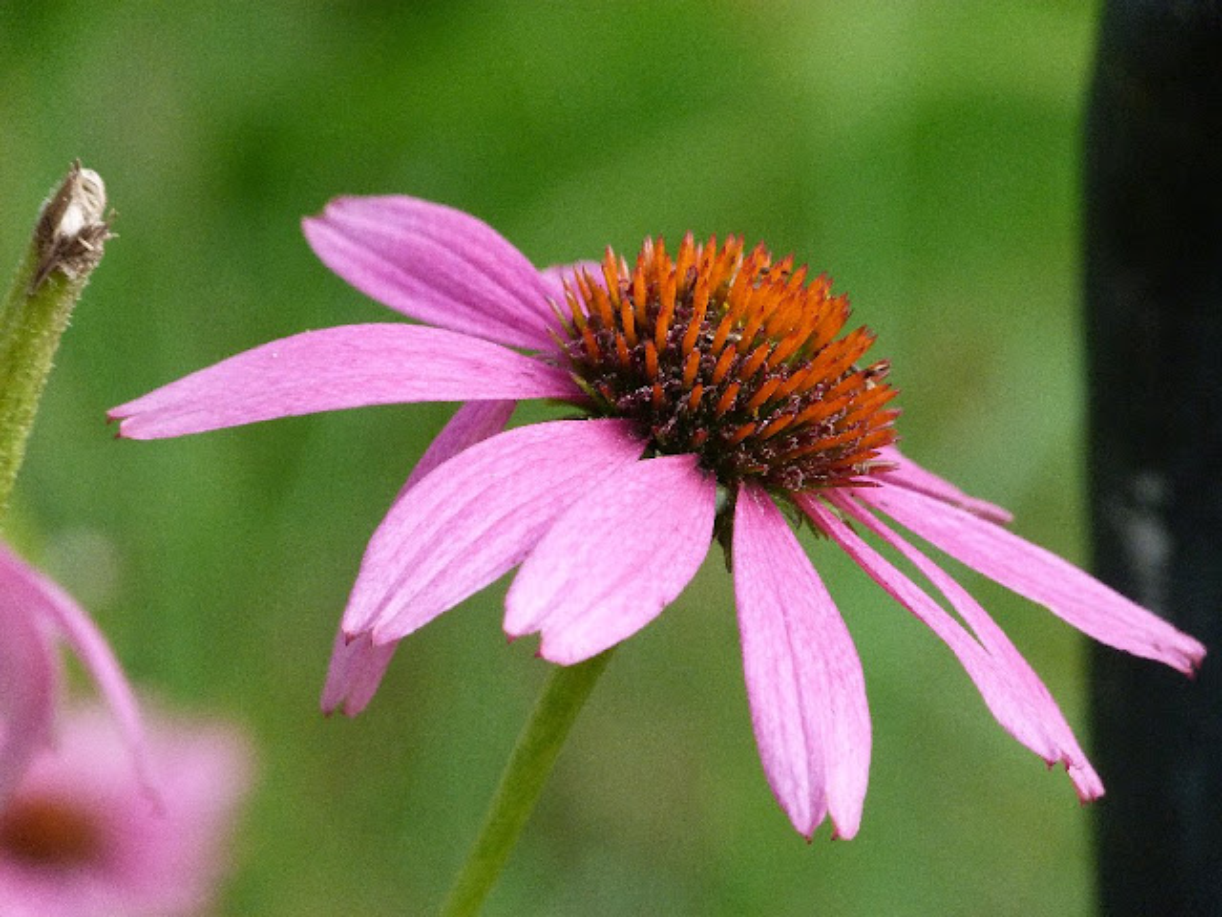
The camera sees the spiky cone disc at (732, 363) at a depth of 24 centimeters.
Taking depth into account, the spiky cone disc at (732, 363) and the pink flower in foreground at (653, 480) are 4 centimeters apart.
